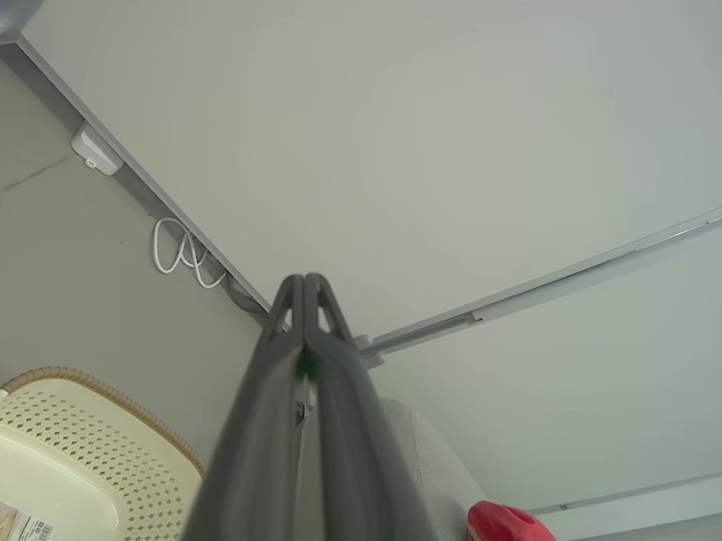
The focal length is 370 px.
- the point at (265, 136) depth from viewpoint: 64.5cm
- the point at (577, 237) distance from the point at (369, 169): 44.9cm
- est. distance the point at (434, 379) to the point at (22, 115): 111.2cm
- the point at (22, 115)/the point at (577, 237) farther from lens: The point at (577, 237)
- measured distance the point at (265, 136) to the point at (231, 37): 16.4cm
